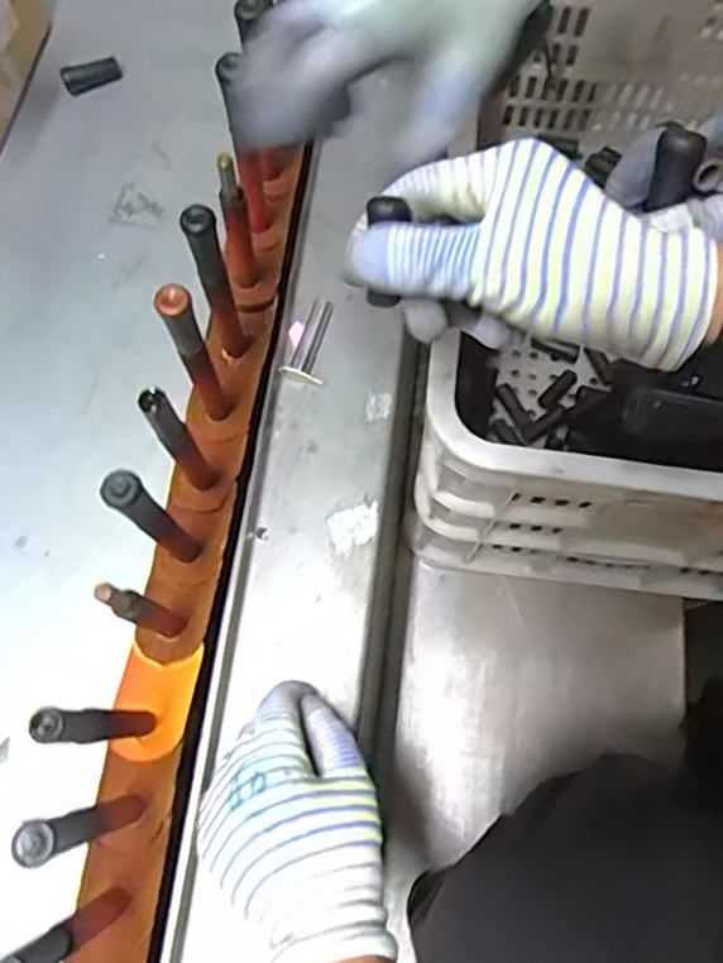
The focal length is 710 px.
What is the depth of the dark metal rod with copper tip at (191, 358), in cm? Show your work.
Opposite edges: (165, 285), (228, 415)
Physical size ~ 9.2 cm
Apparent size = sqrt((228 - 165)**2 + (415 - 285)**2) = 144 px
Depth = focal length * physical size / apparent size = 710 * 9.2 / 144 = 45.4 cm
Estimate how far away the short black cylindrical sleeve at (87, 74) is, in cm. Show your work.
Opposite edges: (62, 83), (120, 66)
Physical size ~ 5.4 cm
Apparent size = sqrt((120 - 62)**2 + (83 - 66)**2) = 60 px
Depth = focal length * physical size / apparent size = 710 * 5.4 / 60 = 63.9 cm
